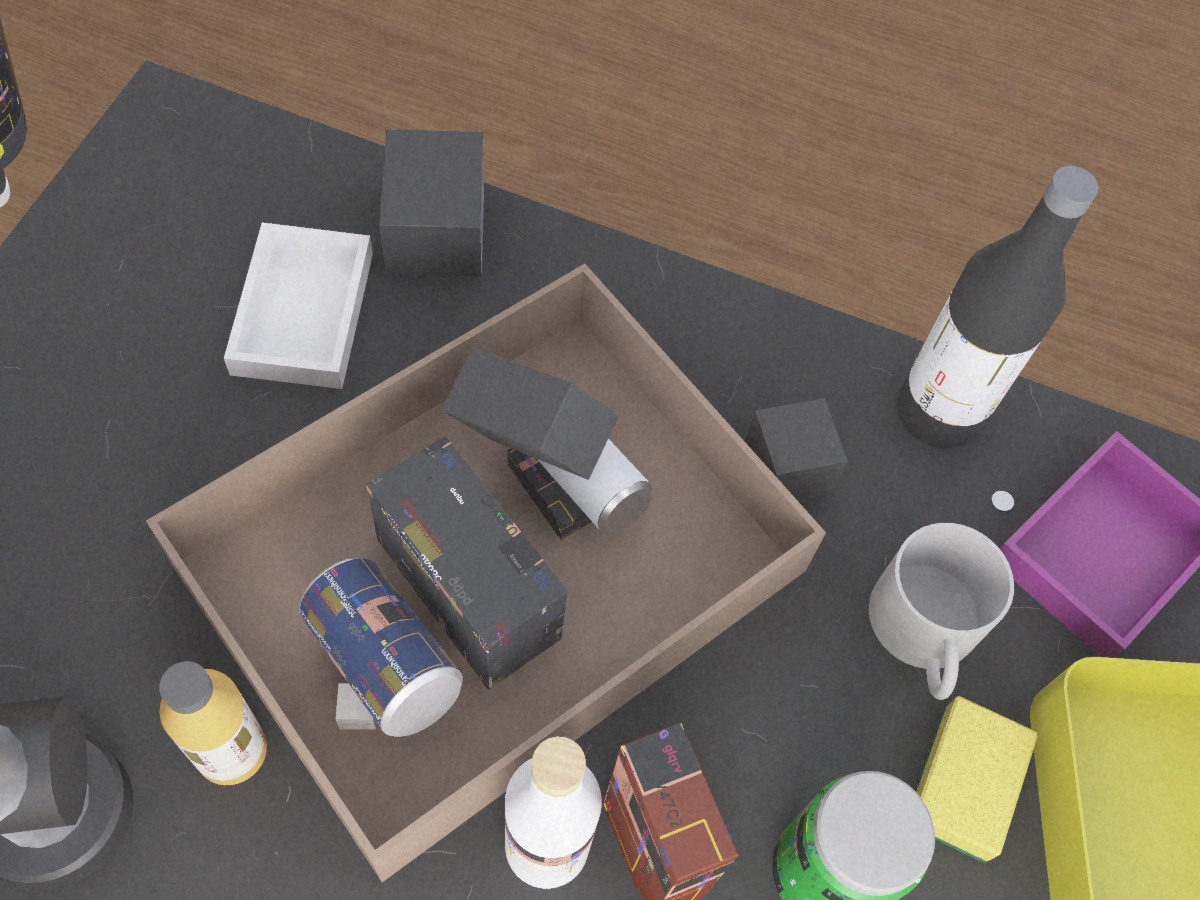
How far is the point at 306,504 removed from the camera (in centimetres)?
103.4

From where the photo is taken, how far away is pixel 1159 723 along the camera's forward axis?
995mm

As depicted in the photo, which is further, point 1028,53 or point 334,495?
point 1028,53

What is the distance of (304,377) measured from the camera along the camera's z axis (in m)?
1.08

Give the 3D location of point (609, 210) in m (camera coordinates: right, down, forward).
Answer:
(0.017, -0.423, 2.290)

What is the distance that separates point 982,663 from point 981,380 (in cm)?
22.0

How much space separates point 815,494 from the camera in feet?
3.49

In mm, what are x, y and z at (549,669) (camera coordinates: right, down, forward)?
(-38, 166, 984)

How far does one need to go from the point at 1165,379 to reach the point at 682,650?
5.084ft

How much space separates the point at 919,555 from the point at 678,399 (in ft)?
0.75

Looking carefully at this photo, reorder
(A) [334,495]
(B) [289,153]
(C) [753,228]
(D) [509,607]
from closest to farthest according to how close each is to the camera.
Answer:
(D) [509,607]
(A) [334,495]
(B) [289,153]
(C) [753,228]

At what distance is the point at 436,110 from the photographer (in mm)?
2371

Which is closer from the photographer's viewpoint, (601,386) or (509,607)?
(509,607)

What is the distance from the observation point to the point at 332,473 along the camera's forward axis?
1.05 meters

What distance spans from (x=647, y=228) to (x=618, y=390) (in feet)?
4.02

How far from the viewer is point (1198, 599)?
104.9cm

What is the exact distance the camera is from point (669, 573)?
102.7cm
